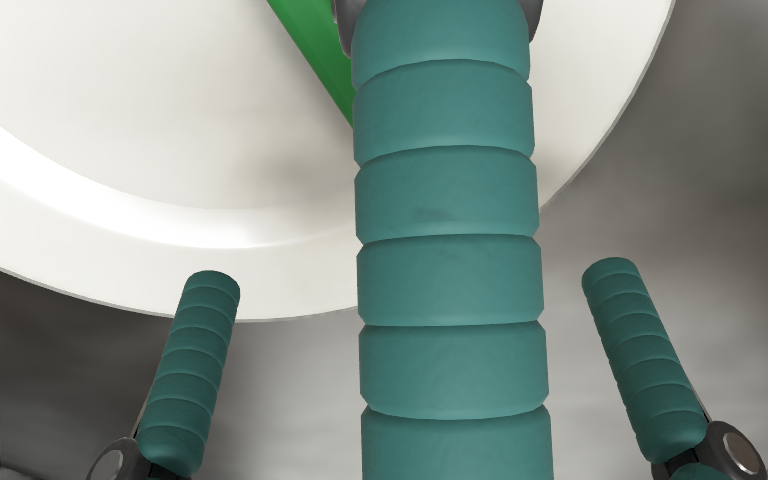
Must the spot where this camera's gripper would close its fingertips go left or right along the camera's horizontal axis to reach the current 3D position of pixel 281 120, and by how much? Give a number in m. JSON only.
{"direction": "left", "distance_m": 0.038}

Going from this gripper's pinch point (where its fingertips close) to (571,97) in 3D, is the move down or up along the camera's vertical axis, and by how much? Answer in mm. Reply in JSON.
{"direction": "up", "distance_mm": 30}

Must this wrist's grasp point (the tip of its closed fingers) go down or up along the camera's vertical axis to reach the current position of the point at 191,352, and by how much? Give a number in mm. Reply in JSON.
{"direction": "down", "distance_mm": 36}

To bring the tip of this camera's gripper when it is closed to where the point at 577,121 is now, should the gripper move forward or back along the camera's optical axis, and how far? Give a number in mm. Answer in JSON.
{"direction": "forward", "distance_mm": 47}

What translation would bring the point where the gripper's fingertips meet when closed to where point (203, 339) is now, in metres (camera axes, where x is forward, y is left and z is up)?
(0.001, 0.046, -0.033)

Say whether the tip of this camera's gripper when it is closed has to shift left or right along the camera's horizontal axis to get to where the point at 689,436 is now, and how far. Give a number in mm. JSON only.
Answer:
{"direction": "right", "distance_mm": 52}

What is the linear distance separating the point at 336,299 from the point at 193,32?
11.1 centimetres

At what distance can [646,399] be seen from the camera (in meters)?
0.119

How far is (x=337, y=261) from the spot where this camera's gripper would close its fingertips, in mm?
94

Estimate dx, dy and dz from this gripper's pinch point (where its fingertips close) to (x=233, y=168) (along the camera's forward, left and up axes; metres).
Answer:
(0.070, 0.057, 0.013)

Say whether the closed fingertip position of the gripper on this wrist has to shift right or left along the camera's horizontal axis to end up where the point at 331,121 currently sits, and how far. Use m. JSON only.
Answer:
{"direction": "left", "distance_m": 0.022}

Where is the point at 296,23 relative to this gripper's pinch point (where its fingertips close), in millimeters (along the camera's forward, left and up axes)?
(23, 28, 45)

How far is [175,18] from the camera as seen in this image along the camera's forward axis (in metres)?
0.164

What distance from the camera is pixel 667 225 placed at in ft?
0.750

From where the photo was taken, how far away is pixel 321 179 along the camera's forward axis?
204 millimetres

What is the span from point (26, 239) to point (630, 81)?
0.675 feet

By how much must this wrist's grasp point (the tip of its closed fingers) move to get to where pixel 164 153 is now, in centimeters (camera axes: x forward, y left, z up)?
(6.5, 7.8, 1.8)

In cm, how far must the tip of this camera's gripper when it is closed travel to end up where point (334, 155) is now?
7.3

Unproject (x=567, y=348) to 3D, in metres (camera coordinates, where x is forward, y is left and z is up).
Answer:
(0.285, -0.089, -0.052)

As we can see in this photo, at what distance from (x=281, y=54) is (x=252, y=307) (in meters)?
0.106
